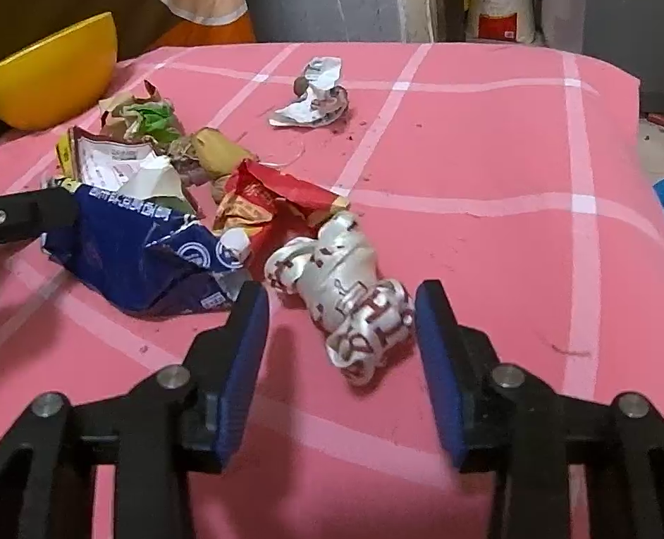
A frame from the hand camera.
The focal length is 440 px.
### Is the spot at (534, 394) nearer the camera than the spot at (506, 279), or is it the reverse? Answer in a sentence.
I'd say the spot at (534, 394).

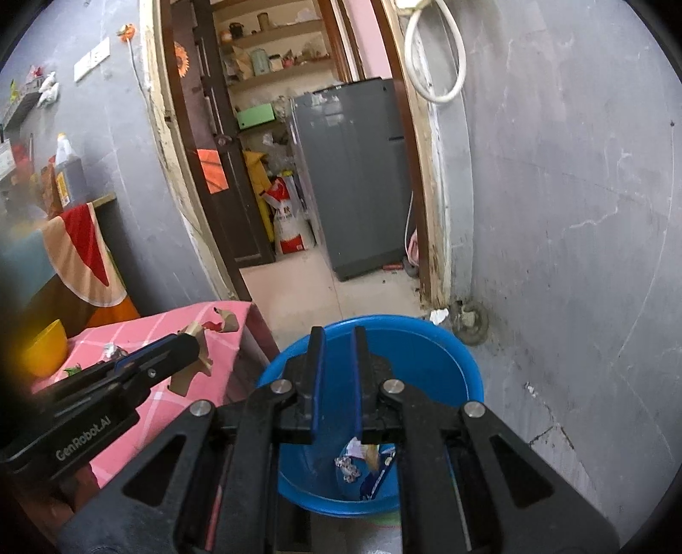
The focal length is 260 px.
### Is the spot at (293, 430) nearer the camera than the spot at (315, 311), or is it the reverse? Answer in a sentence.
I'd say the spot at (293, 430).

